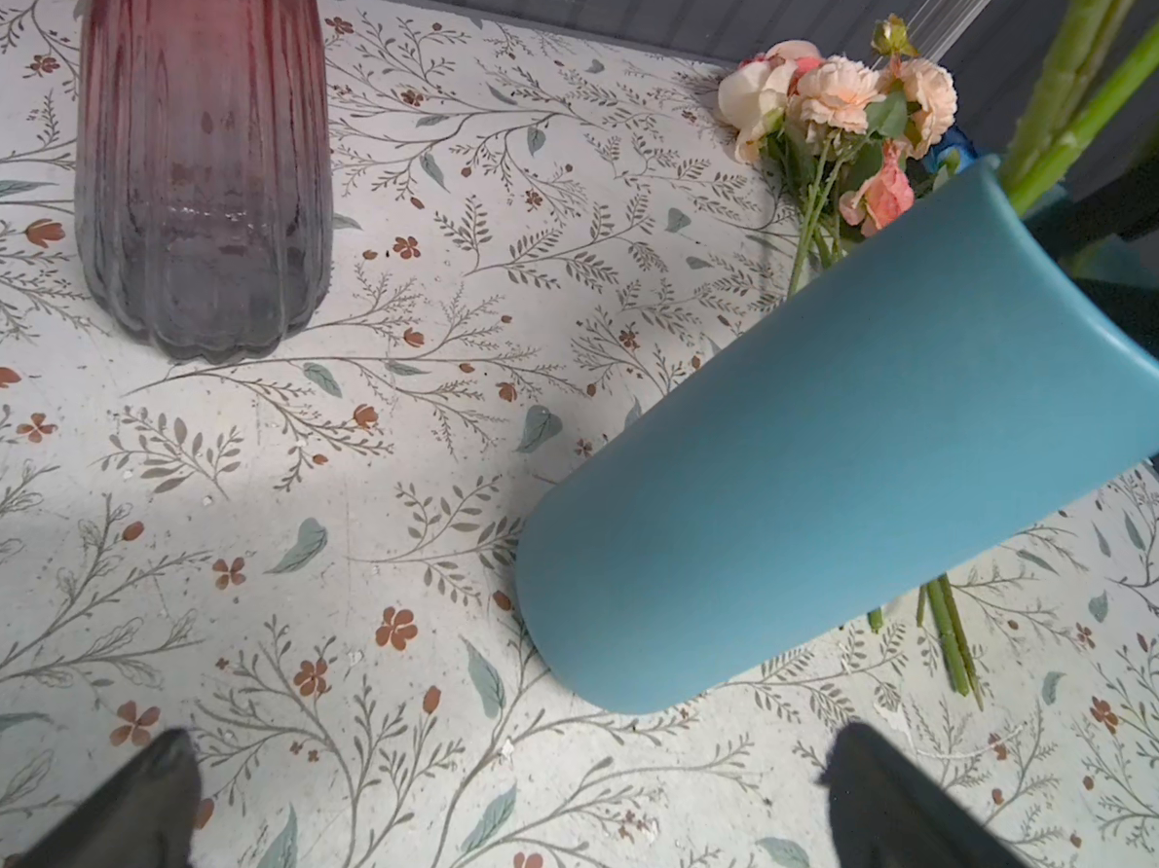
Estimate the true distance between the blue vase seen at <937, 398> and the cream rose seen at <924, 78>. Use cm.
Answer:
49.7
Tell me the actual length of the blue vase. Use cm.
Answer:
19.8
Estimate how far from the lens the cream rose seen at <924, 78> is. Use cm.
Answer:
51.9
